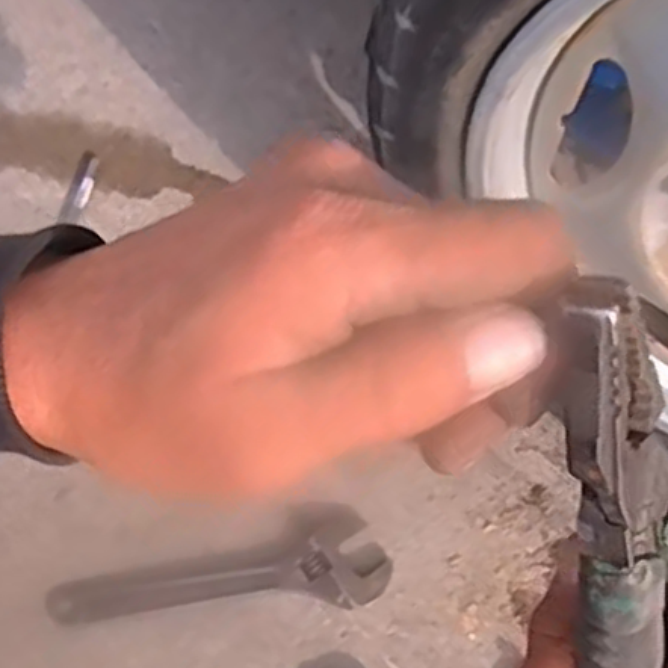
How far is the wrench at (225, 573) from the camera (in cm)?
67.1
